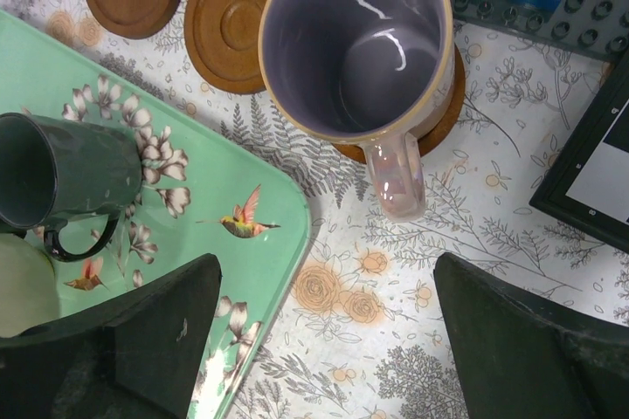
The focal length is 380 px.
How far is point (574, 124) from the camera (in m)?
0.24
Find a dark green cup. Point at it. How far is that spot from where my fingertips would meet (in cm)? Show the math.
Where the fingertips would meet: pixel (327, 260), depth ~ 14.9 cm
Dark green cup: pixel (59, 165), depth ~ 27.9 cm
Forward = object depth - fingertip depth = 27.9 - 14.9 = 13.0 cm
Right of the fingertips ~ -20.0 cm
Down from the fingertips ~ -5.5 cm
Total distance = sqrt(forward**2 + right**2 + down**2) = sqrt(13.0**2 + (-20.0)**2 + (-5.5)**2) = 24.5 cm
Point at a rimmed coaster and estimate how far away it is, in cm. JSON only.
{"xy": [221, 21], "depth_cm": 30.9}
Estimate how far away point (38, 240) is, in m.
0.42
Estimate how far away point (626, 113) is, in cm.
21.6
